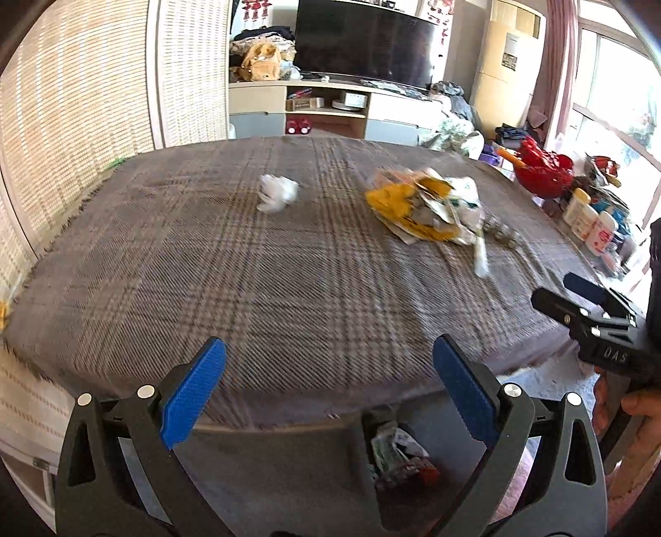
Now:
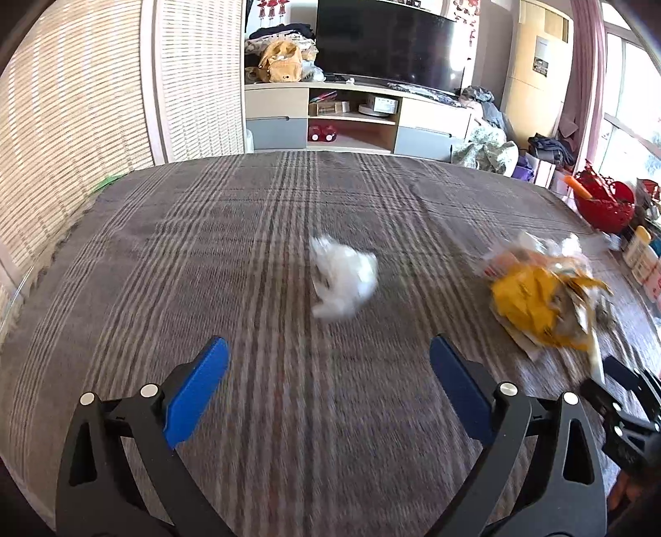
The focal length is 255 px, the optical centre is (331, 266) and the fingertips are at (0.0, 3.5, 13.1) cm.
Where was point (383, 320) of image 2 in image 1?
[298, 214]
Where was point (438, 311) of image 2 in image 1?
[335, 213]
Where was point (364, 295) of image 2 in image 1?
[287, 199]
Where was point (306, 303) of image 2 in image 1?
[255, 207]
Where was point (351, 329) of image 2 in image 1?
[278, 217]
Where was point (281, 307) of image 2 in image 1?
[242, 209]
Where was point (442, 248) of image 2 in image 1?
[350, 186]
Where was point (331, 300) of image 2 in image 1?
[268, 201]
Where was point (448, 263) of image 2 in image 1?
[352, 193]
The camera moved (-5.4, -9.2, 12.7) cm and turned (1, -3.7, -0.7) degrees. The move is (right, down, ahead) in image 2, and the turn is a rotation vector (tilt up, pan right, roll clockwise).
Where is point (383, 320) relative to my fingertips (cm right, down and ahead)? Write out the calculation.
In image 1: (298, 214)
Lens distortion: small
Corrected for the turn = (298, 214) rotated by (-1, 3.7, 0.7) degrees = (315, 219)
Shift in y = 219 - 320 = -101 px
Pixels from centre = 219 - 266 = -47 px
Depth = (focal length × move down - pixels from centre × move ahead) / shift = (255 × (-9.2) - (-47) × 12.7) / (-101) = (-2346 - (-596.9)) / (-101) = -1749.1 / (-101) = 17.3 cm
Right of the camera ≈ 3.6 cm
Down from the camera ≈ 3.8 cm
From the fingertips = (right, down, depth) - fingertips = (3.6, 3.8, 17.3) - (0.0, 3.5, 13.1) = (3.6, 0.3, 4.2) cm
If I closed now, would that point be between the fingertips? no
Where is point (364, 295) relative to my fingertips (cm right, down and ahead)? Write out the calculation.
In image 1: (287, 199)
Lens distortion: small
Corrected for the turn = (287, 199) rotated by (-1, 3.7, 0.7) degrees = (305, 204)
Shift in y = 204 - 295 = -91 px
Pixels from centre = 204 - 266 = -62 px
Depth = (focal length × move down - pixels from centre × move ahead) / shift = (255 × (-9.2) - (-62) × 12.7) / (-91) = (-2346 - (-787.4)) / (-91) = -1558.6 / (-91) = 17.1 cm
Right of the camera = (x - centre x) × depth / focal length = (364 - 331) × 17.1 / 255 = 2.2 cm
Down from the camera = (y - centre y) × depth / focal length = (295 - 266) × 17.1 / 255 = 1.9 cm
From the fingertips = (right, down, depth) - fingertips = (2.2, 1.9, 17.1) - (0.0, 3.5, 13.1) = (2.2, -1.6, 4.0) cm
If I closed now, would that point be between the fingertips? no
